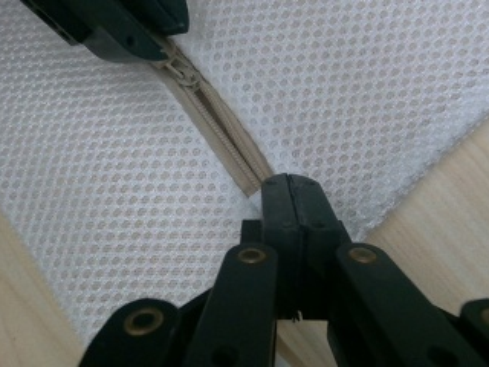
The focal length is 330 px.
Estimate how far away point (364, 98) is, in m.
0.113
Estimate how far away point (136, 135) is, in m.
0.119
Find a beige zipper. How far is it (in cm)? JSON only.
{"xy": [231, 142], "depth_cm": 11.6}
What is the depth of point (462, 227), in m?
0.109
